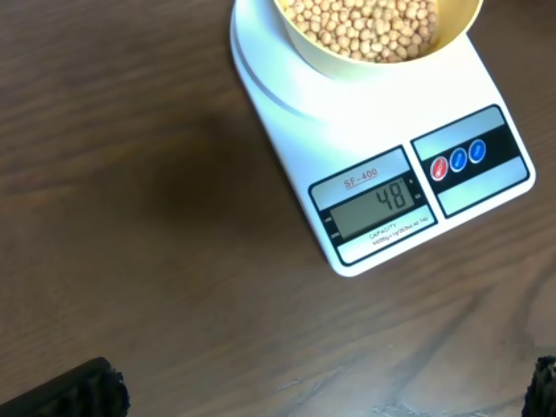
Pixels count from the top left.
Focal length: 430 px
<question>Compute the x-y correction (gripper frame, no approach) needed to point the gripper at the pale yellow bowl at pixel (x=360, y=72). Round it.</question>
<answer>right: 1 in / up: 2 in</answer>
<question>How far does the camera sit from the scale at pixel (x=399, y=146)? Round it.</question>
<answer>11 in</answer>
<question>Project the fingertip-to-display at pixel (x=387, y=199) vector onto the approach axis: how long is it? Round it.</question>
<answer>7 in</answer>
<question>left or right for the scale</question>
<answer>right</answer>
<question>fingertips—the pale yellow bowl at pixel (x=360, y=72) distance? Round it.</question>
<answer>7 in</answer>
